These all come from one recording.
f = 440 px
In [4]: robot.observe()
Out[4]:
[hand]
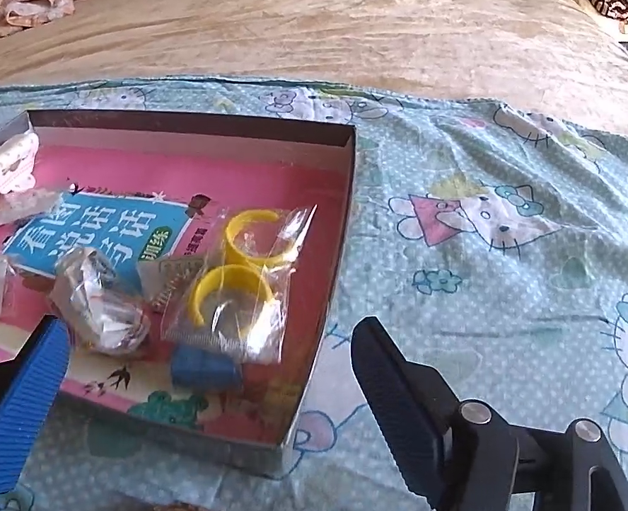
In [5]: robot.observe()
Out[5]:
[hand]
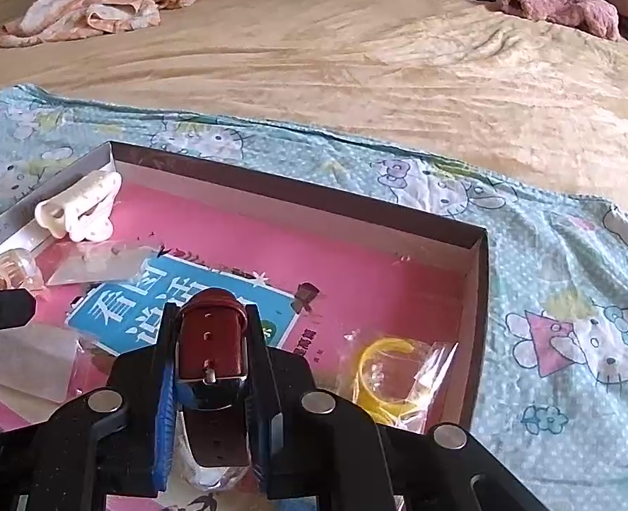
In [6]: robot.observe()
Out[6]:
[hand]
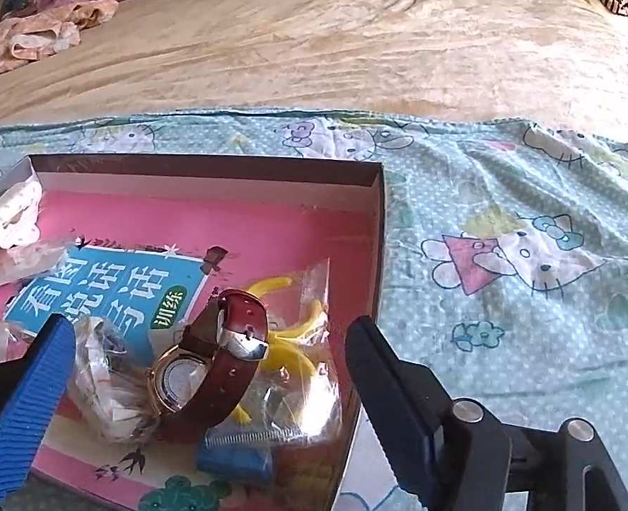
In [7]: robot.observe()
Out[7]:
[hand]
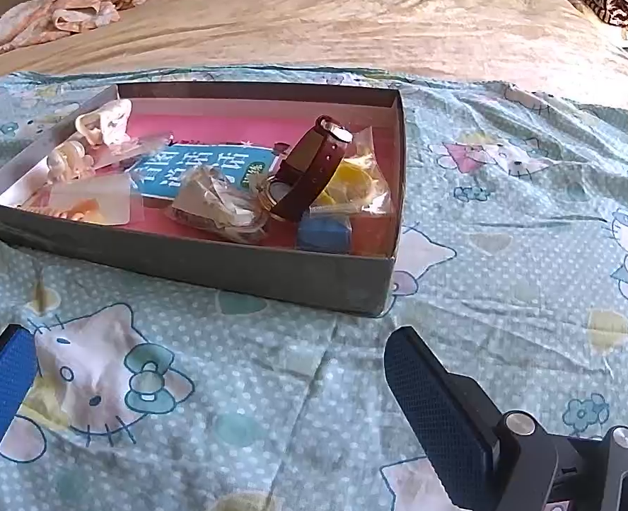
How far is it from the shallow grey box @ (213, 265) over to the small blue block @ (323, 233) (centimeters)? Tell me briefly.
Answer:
roughly 6.3 cm
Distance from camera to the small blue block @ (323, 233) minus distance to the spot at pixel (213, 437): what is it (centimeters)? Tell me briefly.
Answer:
Depth difference is 5.8 cm.
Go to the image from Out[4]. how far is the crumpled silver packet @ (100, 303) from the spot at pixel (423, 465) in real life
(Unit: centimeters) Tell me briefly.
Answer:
roughly 16.4 cm
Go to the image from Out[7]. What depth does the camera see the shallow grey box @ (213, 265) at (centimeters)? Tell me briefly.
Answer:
Close to 23.2 cm.
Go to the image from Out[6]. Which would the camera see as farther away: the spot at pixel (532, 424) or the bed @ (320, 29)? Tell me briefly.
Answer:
The farther one is the bed @ (320, 29).
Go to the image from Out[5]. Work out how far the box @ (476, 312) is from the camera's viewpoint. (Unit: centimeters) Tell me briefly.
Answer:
About 22.8 cm from the camera.
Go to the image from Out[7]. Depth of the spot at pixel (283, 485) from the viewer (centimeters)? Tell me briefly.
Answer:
It's roughly 17.2 cm from the lens.
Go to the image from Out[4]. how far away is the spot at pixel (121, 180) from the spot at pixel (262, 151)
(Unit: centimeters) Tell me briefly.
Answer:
Estimated: 11.0 cm.
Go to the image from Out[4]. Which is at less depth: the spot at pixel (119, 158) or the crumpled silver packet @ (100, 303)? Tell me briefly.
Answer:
the crumpled silver packet @ (100, 303)
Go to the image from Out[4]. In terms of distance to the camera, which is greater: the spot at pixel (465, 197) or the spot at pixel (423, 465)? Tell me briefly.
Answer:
I think the spot at pixel (465, 197).
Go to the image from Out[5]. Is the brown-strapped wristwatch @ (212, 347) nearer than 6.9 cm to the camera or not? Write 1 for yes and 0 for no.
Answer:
0
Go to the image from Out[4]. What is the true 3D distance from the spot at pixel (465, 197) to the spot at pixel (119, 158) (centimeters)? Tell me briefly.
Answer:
27.4 cm
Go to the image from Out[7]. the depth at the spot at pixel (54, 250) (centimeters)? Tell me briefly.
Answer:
Looks like 25.9 cm.
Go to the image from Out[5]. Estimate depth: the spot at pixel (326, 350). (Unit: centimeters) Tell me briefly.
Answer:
Its depth is about 23.3 cm.
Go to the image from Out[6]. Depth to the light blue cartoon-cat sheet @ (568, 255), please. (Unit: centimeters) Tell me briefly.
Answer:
25.0 cm, roughly.
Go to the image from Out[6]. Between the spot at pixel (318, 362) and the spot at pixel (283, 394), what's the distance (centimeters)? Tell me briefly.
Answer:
Close to 1.9 cm.
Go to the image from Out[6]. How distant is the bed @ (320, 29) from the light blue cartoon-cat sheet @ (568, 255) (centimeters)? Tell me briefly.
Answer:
About 54.3 cm, straight-line.
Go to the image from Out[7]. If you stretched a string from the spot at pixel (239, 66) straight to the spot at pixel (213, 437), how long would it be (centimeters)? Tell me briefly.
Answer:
Straight line: 46.3 cm.
